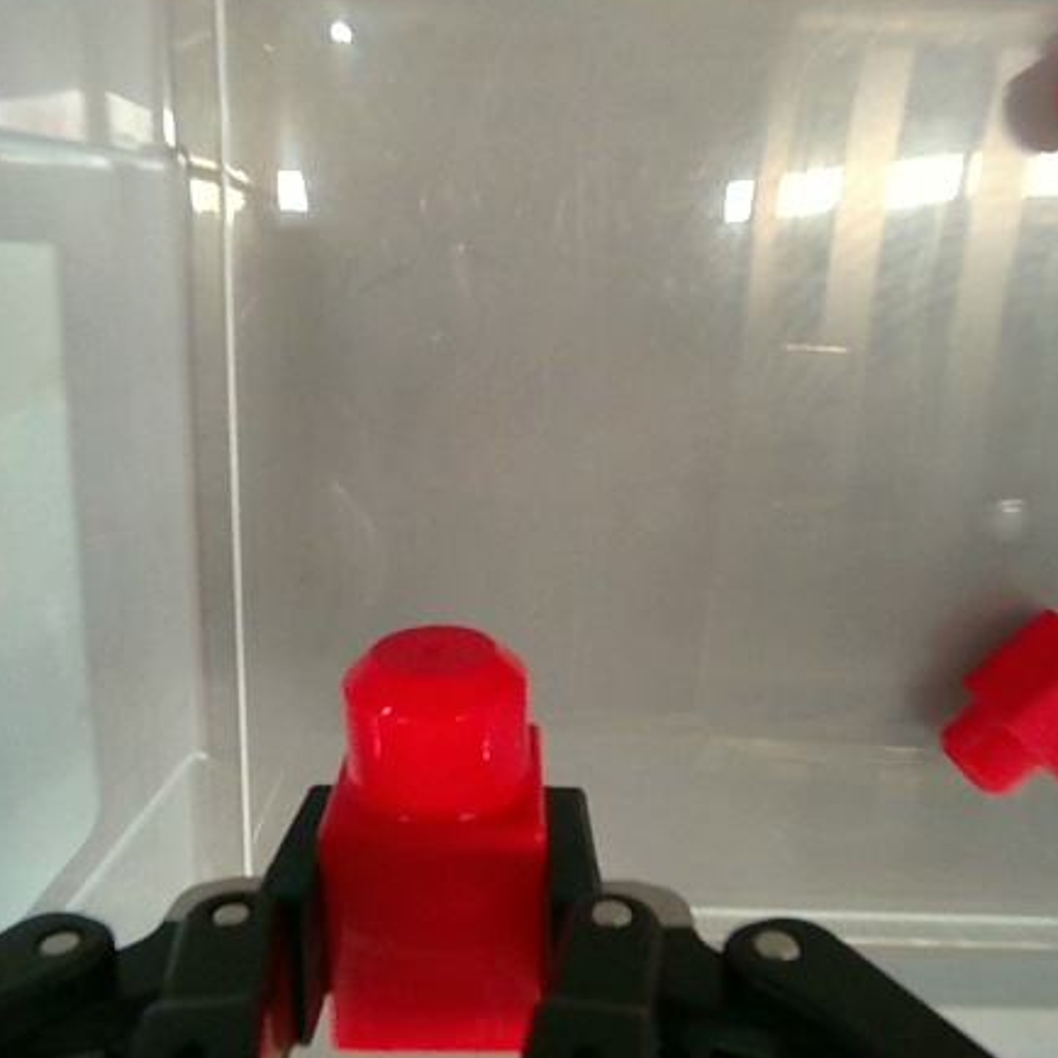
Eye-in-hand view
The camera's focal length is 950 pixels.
how big is the red block lengthwise
I'd put the red block at 6.1 centimeters.
For a two-finger grasp, how wide is the red block?
Roughly 3.1 centimeters.
I want to know how far the red block is from the camera.
12.9 centimeters, roughly.
